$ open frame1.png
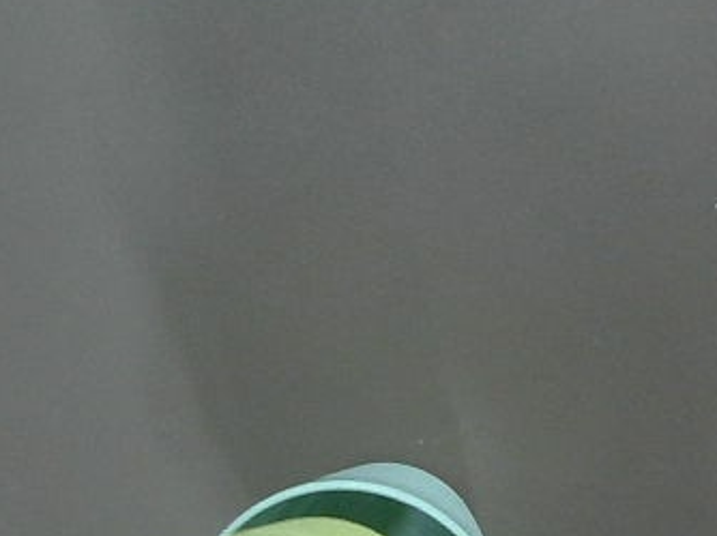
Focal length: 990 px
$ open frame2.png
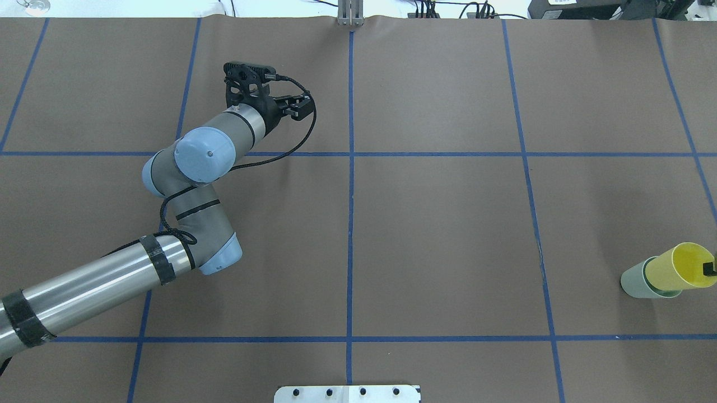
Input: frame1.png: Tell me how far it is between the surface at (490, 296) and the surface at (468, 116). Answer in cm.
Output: 6
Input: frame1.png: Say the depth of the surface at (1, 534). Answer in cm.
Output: 32
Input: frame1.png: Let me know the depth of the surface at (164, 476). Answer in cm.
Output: 32
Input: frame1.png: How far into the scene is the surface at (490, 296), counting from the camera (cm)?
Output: 30
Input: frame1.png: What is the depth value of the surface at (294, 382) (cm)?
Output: 31
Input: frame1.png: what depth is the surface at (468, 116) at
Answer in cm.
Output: 30
